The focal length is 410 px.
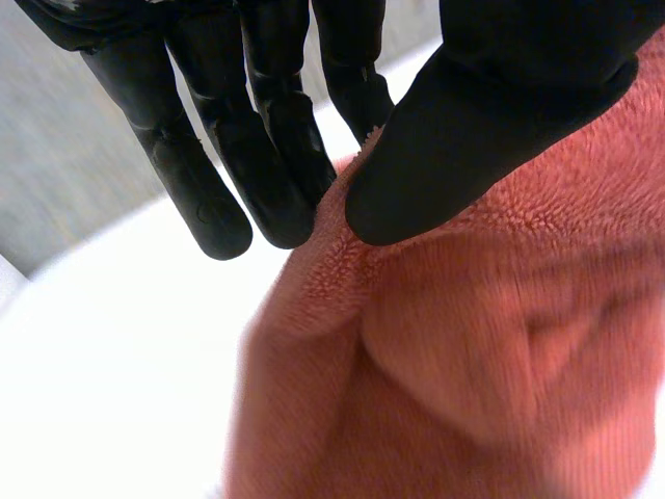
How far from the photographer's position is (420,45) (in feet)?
2.363

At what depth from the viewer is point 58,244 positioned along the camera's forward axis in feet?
2.095

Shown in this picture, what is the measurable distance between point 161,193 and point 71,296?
0.241 m

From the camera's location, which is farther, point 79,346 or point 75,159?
point 75,159

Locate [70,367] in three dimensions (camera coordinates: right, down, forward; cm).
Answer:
(-21.7, 9.5, 33.3)

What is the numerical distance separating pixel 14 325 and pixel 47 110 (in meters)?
0.300

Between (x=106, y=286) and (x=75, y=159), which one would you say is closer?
(x=106, y=286)

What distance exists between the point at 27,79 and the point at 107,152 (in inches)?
5.02

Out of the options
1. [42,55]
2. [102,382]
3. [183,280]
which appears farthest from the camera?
[42,55]

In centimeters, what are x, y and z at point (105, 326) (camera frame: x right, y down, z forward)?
(-20.5, 6.7, 36.5)

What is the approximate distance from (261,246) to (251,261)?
0.76 inches

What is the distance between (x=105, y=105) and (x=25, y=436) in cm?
47.4

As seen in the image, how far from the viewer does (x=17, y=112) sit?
0.556 m

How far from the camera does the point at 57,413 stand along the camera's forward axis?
289 mm

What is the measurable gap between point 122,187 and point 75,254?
0.401 ft

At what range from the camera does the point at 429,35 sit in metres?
0.720

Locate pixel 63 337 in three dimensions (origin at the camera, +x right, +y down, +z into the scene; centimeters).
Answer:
(-25.8, 8.1, 38.7)

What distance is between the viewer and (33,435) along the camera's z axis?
279 millimetres

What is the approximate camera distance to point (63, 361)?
347mm

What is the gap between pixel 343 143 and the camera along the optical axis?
485 millimetres

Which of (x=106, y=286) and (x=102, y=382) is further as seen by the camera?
(x=106, y=286)

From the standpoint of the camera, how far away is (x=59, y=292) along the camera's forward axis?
50.1 cm

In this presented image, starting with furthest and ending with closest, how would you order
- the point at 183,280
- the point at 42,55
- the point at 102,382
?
the point at 42,55 → the point at 183,280 → the point at 102,382
